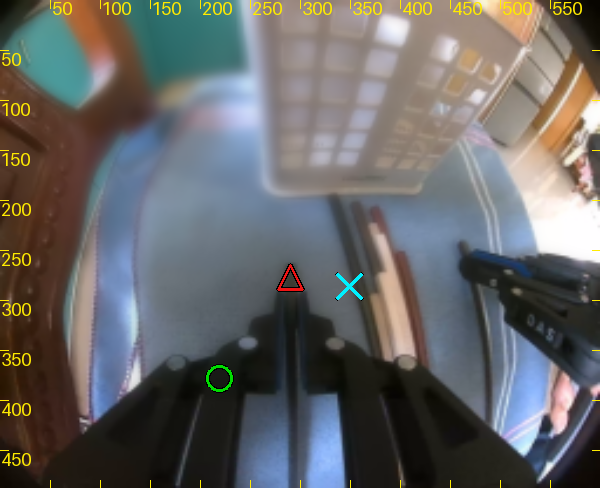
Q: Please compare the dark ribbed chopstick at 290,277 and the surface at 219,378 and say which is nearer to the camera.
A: The surface at 219,378 is the nearer one.
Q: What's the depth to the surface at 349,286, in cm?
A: I'd say 15.0 centimeters.
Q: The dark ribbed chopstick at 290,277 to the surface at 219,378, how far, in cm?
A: Straight line: 8.7 centimeters.
